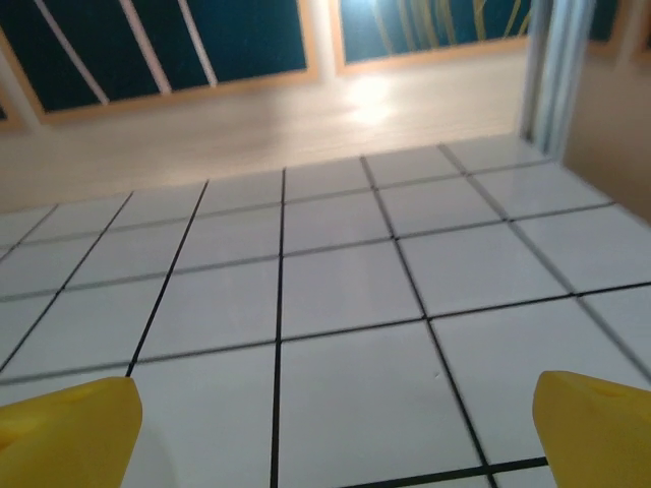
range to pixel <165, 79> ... 449 millimeters
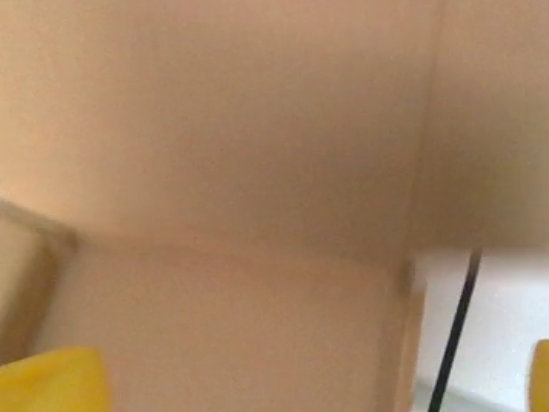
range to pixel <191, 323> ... 247 millimeters
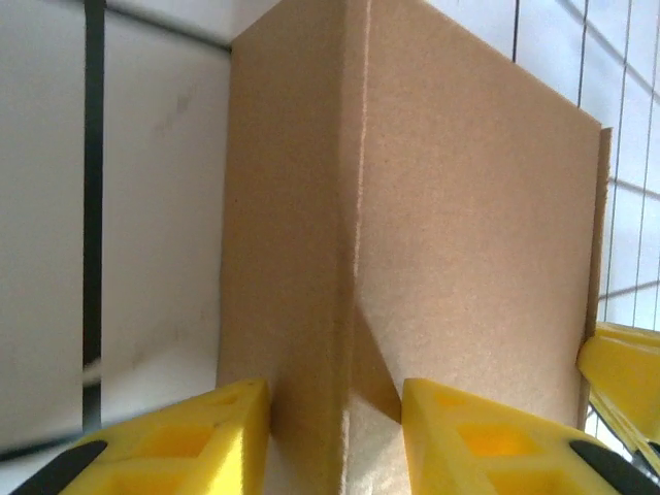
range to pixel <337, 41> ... 81 millimeters
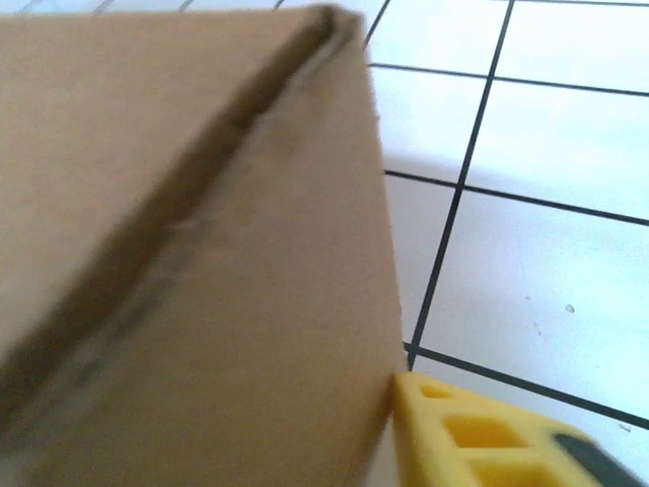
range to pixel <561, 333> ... 179 millimeters
